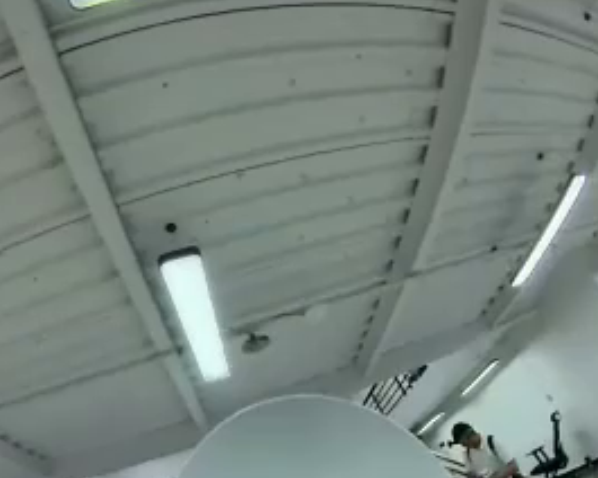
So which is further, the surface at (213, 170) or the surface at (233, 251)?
the surface at (233, 251)
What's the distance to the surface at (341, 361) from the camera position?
approx. 3.87 meters
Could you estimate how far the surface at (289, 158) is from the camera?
approx. 1.97 meters
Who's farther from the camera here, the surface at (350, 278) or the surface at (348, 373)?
the surface at (348, 373)
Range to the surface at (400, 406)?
approx. 6.19 meters
